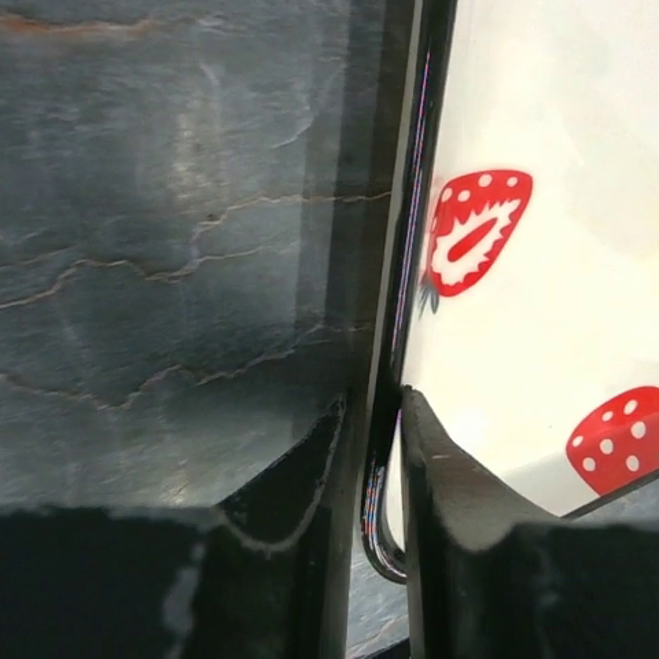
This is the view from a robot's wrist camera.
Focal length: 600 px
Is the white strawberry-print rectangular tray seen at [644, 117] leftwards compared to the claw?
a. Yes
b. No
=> b
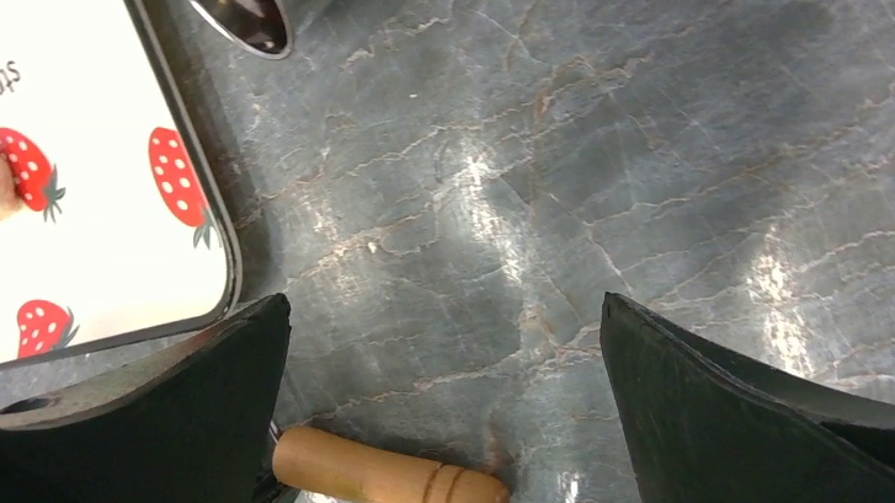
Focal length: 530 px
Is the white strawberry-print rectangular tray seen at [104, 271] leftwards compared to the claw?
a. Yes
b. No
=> a
